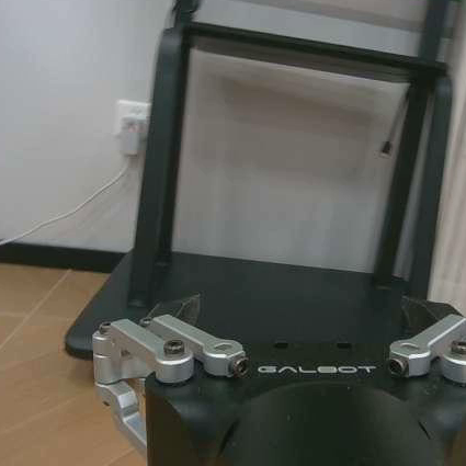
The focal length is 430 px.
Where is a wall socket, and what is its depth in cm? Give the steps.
Pixel: (131, 112)
Opposite edges: (129, 155), (133, 101)
Span in the image = sqrt((133 - 129)^2 + (155 - 101)^2) = 54 px
True span ≈ 12.5 cm
Distance = focal length * true span / span in the image = 430 * 12.5 / 54 = 99.5 cm
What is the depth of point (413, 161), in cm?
94.7
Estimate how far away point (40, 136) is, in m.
0.992
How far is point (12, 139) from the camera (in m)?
0.987
